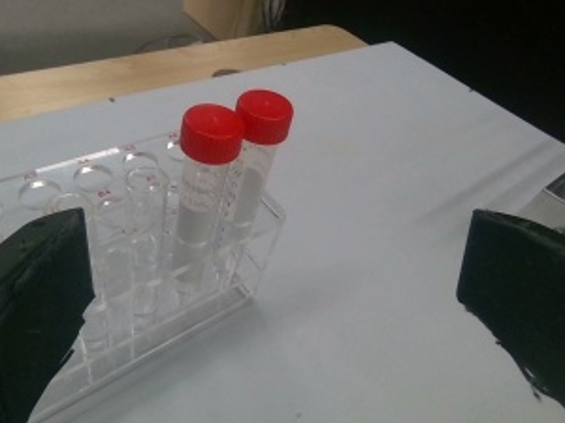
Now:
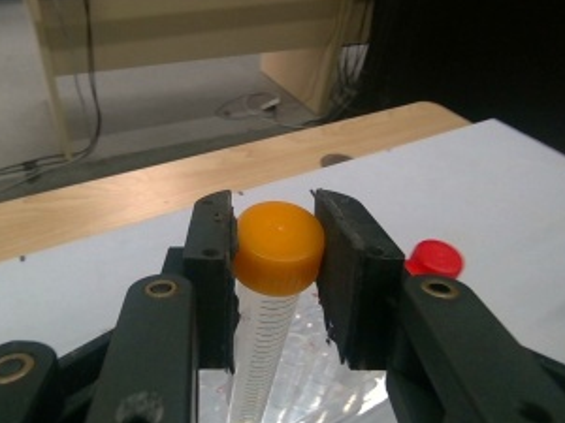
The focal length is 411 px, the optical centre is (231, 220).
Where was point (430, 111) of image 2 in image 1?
[332, 33]
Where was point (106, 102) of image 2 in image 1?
[8, 37]
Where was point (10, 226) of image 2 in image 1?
out of view
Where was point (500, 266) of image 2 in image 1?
[380, 173]
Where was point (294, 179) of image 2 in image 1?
[178, 87]
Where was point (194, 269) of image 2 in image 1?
on the gripper
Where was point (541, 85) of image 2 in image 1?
[447, 25]
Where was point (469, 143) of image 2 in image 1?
[366, 62]
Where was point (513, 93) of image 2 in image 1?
[422, 33]
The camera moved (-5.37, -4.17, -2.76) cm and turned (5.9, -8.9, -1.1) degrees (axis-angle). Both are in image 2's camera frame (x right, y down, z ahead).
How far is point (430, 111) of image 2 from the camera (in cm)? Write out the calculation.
In image 1: (332, 33)
Lens distortion: small
Without the rotation = (332, 33) rotated by (-5.9, 8.9, 1.1) degrees = (401, 76)
Shift in y = 76 − 111 = -35 px
Pixels from centre = 76 − 220 = -144 px
Depth = (focal length × move down − pixels from centre × move ahead) ÷ shift = (411 × (-4.17) − (-144) × (-2.76)) ÷ (-35) = (-1713.87 − 397.44) ÷ (-35) = -2111.31 ÷ (-35) = 60.3 cm
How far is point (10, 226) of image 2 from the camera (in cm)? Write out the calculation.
In image 1: out of view, so can't triangulate
Depth ≈ 37.6 cm
